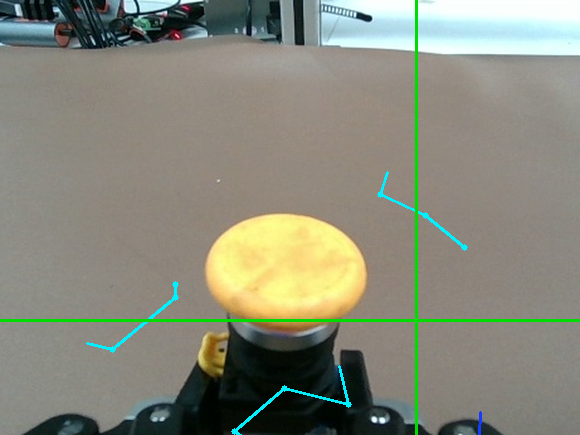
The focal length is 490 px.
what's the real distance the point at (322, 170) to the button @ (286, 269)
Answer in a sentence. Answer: A string stretched from the point at (322, 170) to the button @ (286, 269) would measure 23.6 cm.
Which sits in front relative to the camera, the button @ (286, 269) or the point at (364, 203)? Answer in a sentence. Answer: Of the two, the button @ (286, 269) and the point at (364, 203), the one nearest the camera is the button @ (286, 269).
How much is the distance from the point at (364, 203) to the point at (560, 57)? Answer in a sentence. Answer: The estimated distance from the point at (560, 57) to the point at (364, 203) is 36.7 cm.
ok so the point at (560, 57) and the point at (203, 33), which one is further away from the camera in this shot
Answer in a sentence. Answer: Comparing the point at (203, 33) and the point at (560, 57), the more distant object is the point at (203, 33).
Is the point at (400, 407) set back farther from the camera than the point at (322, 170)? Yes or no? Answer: No
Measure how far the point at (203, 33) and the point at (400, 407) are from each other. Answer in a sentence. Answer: From the point at (203, 33) to the point at (400, 407) it is 59.1 cm.
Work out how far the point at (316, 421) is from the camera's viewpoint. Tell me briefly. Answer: The point at (316, 421) is at a depth of 12.5 cm.
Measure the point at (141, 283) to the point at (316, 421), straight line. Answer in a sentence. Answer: The Euclidean distance from the point at (141, 283) to the point at (316, 421) measures 15.2 cm.
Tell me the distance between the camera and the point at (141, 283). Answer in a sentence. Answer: As far as I can tell, the point at (141, 283) is 25.1 cm from the camera.
